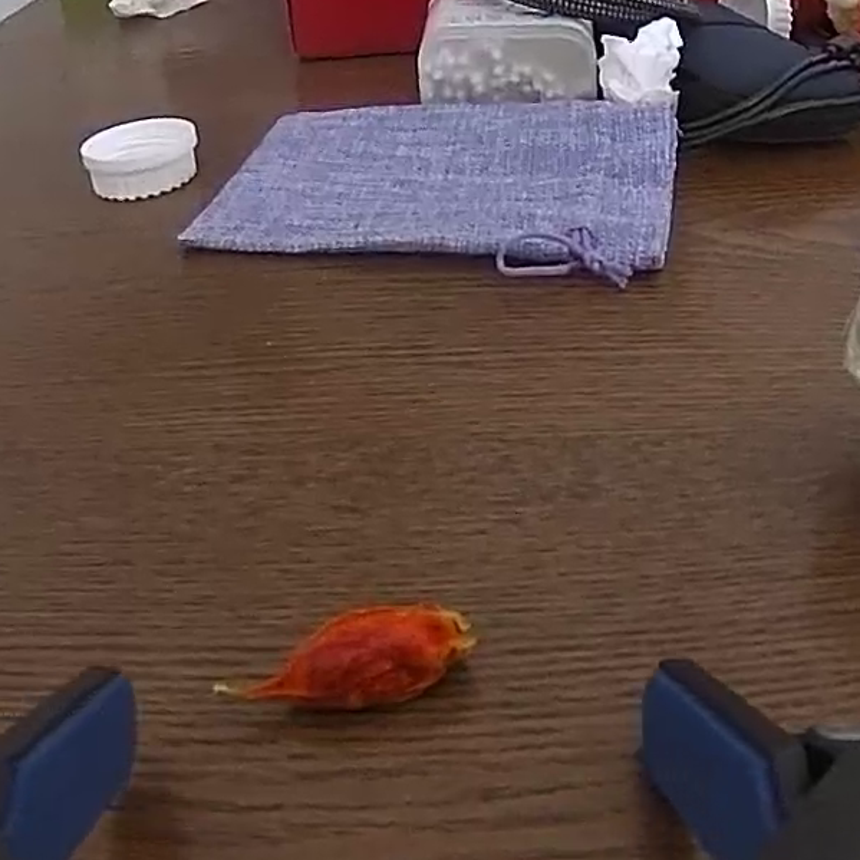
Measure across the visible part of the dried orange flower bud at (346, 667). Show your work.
Actual size ≈ 1.6 cm
Edge pixels: (340, 615), (352, 711)
Size in the image = sqrt((352 - 340)^2 + (711 - 615)^2) = 97 px
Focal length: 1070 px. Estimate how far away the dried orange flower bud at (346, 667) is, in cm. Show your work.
Distance from the camera = focal length * actual size / size in the image = 1070 * 1.6 / 97 = 17.6 cm
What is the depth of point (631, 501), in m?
0.211
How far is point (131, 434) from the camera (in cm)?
24.3
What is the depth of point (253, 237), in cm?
31.1
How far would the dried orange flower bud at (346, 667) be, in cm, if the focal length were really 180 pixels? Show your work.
Distance from the camera = focal length * actual size / size in the image = 180 * 1.6 / 97 = 3.0 cm
